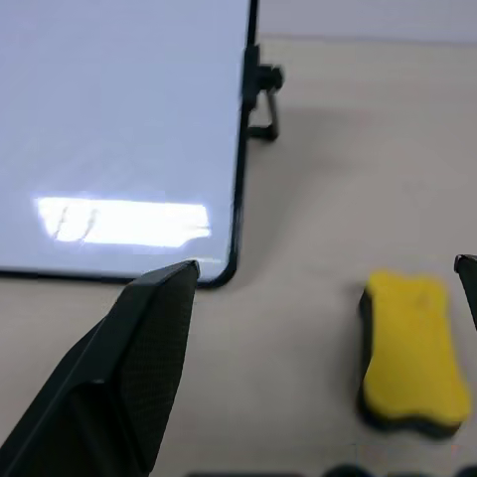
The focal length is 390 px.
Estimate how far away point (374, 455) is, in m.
0.159
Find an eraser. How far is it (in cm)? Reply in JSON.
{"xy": [411, 349], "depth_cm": 17.3}
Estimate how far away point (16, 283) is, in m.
0.206
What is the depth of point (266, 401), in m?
0.171
